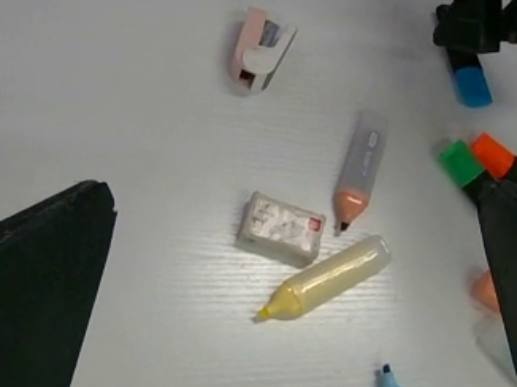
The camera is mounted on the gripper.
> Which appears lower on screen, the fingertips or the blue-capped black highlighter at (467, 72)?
the fingertips
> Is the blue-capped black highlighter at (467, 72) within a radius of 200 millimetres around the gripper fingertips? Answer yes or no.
no
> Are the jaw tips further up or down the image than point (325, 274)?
up
